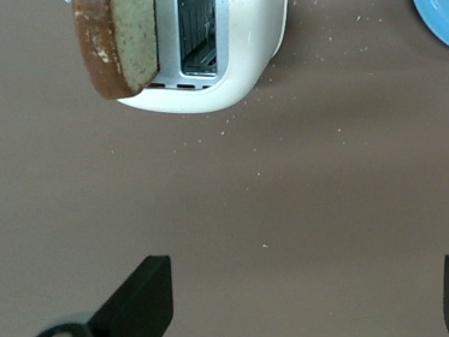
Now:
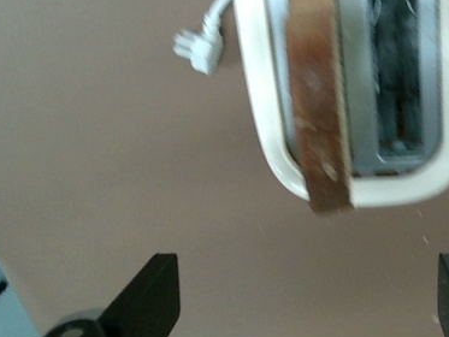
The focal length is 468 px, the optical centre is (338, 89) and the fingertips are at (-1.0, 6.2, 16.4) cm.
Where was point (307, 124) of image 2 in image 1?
[81, 13]
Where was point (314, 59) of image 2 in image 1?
out of view
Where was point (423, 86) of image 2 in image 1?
[217, 18]
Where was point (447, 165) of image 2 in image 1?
[233, 83]
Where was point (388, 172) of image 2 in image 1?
[186, 85]
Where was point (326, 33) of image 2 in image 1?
out of view
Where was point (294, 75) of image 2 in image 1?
out of view
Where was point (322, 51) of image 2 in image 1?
out of view
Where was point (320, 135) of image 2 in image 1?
[92, 24]
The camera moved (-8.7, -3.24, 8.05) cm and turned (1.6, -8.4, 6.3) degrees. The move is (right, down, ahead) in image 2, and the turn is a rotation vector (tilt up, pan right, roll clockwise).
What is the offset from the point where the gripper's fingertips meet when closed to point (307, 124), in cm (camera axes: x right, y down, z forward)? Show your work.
In image 1: (81, 13)
Lens distortion: small
With the camera's turn undone = (81, 13) rotated by (-1.6, 8.4, -6.3) degrees = (159, 54)
Shift in x = 159 - 307 = -148 px
Pixels from centre = 159 - 338 = -179 px
Depth = (focal length * move right - pixels from centre * move ahead) / shift = (468 * (-8.7) - (-179) * 8.05) / (-148) = (-4071.6 - (-1440.95)) / (-148) = -2630.65 / (-148) = 17.8 cm
Right of the camera = (x - centre x) * depth / focal length = (307 - 338) * 17.8 / 468 = -1.2 cm
Down from the camera = (y - centre y) * depth / focal length = (124 - 89) * 17.8 / 468 = 1.3 cm
Offset = (right, down, depth) - fingertips = (-1.2, 1.3, 17.8) - (-1.0, 6.2, 16.4) = (-0.2, -4.9, 1.4) cm
Is that point where the fingertips would close? no
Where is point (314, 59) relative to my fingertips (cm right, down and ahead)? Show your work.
In image 1: out of view, so can't triangulate
Estimated depth: about 17.5 cm
Right of the camera = (x - centre x) * depth / focal length = (314 - 338) * 17.5 / 468 = -0.9 cm
Down from the camera = (y - centre y) * depth / focal length = (59 - 89) * 17.5 / 468 = -1.1 cm
Offset = (right, down, depth) - fingertips = (-0.9, -1.1, 17.5) - (-1.0, 6.2, 16.4) = (0.1, -7.3, 1.1) cm
Is that point where the fingertips would close? no
